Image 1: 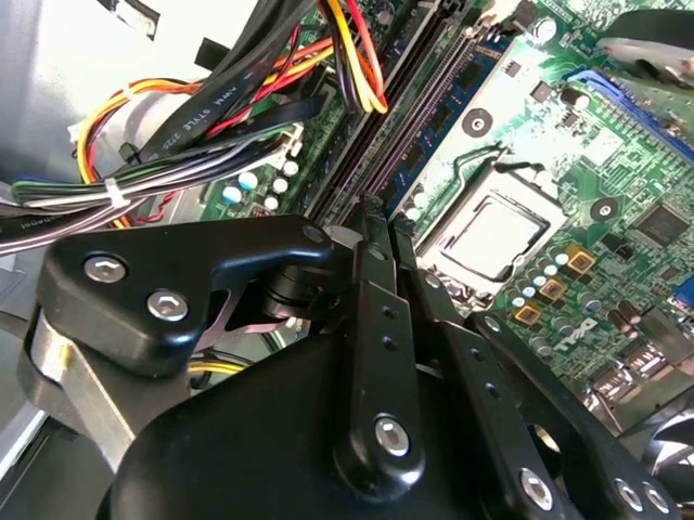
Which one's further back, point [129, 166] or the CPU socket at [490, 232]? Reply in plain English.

That would be the CPU socket at [490, 232].

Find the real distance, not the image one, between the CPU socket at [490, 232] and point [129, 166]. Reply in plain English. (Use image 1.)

It's about 15 cm.

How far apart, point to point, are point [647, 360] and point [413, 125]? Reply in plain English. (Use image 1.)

I get 19 cm.

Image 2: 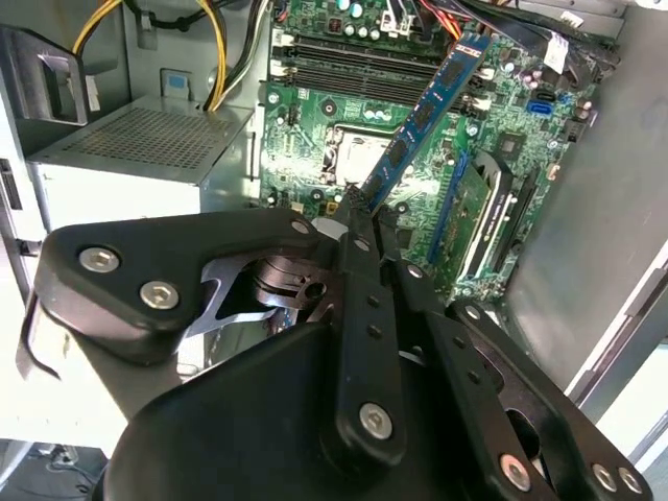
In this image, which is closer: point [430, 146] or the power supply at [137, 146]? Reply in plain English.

It's the power supply at [137, 146].

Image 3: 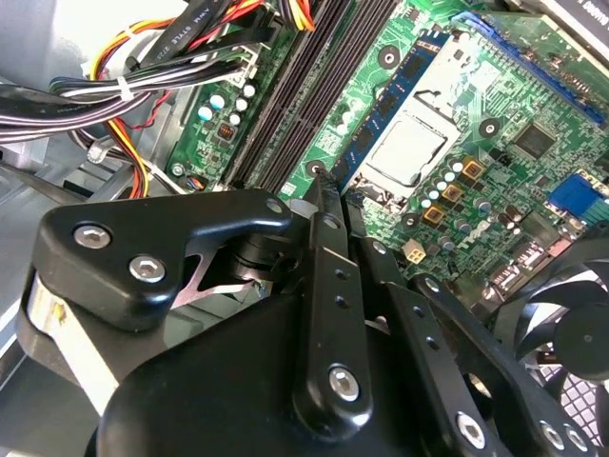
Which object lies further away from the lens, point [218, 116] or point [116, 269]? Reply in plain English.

Probably point [218, 116].

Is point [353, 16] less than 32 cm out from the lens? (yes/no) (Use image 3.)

Yes.

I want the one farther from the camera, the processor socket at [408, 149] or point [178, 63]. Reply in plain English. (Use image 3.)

The processor socket at [408, 149] lies farther out.

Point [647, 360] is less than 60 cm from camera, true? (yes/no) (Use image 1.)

Yes.

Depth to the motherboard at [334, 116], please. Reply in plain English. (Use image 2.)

32 cm.

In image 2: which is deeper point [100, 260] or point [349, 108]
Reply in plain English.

Point [349, 108], it's more distant.

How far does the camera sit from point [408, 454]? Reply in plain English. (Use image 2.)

Estimated at 7 cm.

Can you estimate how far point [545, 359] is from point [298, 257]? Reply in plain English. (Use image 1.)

They're about 19 cm apart.

